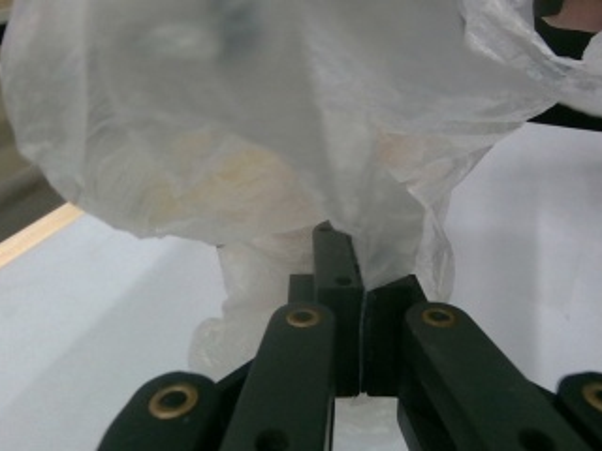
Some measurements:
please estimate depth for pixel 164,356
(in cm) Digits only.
30.2
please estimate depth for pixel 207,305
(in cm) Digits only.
33.7
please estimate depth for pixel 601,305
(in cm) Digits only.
31.1
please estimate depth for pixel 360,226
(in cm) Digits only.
10.7
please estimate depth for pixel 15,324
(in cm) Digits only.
33.3
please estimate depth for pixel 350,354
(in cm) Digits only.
7.9
